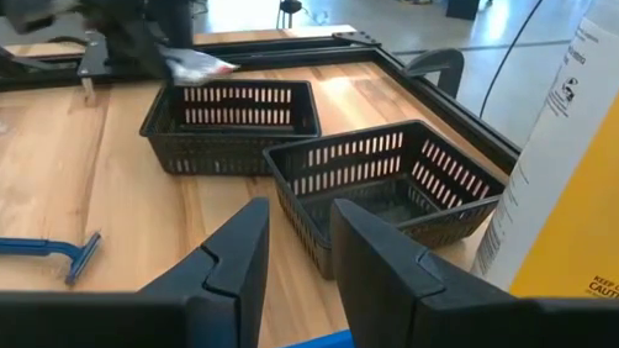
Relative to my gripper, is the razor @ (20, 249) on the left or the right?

left

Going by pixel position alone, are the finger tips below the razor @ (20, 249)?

no

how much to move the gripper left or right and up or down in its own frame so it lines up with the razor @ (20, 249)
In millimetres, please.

left 190 millimetres, down 116 millimetres

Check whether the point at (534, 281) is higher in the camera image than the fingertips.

no

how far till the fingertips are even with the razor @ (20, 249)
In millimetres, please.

144 millimetres

